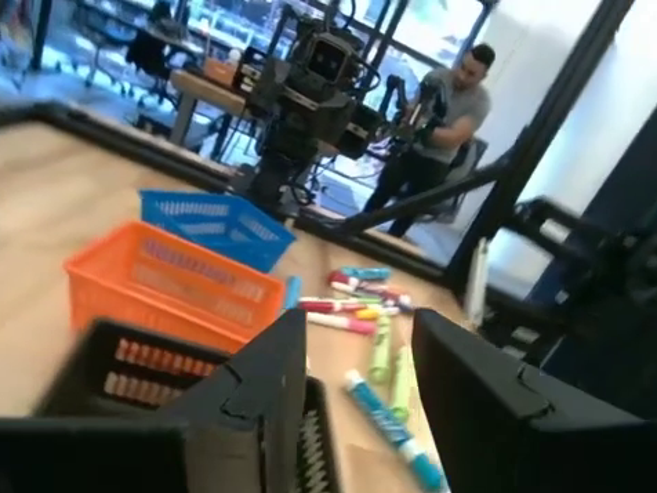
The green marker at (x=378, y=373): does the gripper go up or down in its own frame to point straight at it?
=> Down.
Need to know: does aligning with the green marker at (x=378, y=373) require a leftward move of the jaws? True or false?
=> False.
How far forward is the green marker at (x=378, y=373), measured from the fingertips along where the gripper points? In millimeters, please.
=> 273 millimeters.
